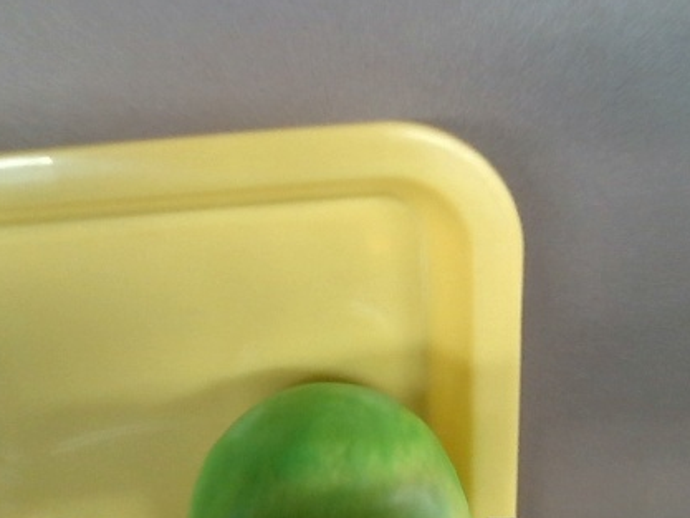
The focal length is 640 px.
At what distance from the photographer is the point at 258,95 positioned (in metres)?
0.19

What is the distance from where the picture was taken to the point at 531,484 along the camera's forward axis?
0.23 meters

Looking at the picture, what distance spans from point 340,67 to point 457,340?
0.287ft

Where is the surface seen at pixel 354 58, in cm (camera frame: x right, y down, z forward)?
(0.3, -5.8, 19.0)

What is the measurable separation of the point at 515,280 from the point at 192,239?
0.10 m

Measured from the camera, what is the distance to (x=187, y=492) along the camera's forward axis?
8.83 inches

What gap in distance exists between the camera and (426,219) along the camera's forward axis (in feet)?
0.64

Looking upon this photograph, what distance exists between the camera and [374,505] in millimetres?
156

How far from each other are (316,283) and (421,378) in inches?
1.84

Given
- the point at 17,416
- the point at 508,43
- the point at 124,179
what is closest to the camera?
the point at 124,179

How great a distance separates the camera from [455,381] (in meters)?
0.20

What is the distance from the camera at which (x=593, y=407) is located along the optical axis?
0.22m

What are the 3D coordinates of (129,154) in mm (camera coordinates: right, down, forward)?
(-55, -27, 166)

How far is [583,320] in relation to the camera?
8.45 inches

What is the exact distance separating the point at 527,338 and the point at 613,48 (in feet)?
0.30

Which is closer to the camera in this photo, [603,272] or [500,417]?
[500,417]

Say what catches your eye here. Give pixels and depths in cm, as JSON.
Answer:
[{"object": "tray", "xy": [139, 167], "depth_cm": 16.8}]

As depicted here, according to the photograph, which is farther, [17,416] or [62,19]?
[17,416]
